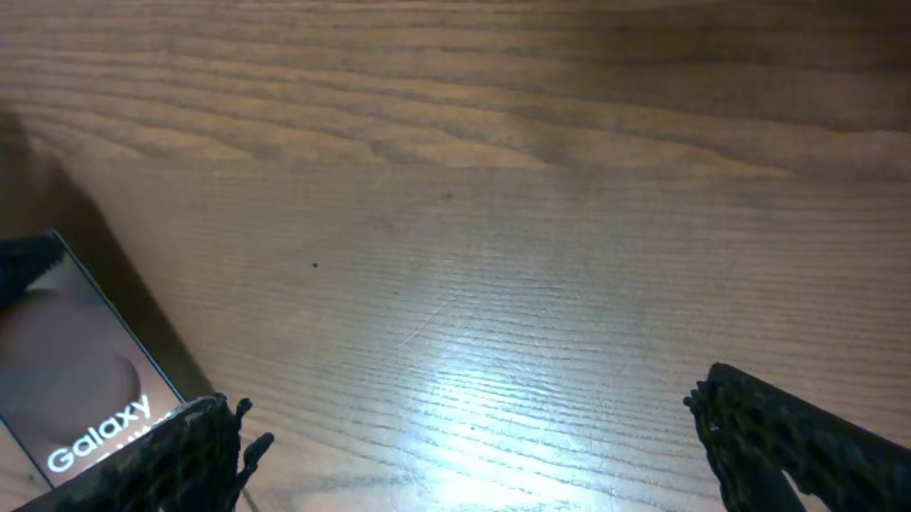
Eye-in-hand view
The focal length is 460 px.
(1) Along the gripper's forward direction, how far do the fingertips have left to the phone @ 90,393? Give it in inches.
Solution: It's 6.1 in.
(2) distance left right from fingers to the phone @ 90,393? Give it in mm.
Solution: It comes to 232 mm left.
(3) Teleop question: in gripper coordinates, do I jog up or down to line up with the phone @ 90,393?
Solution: It's down.
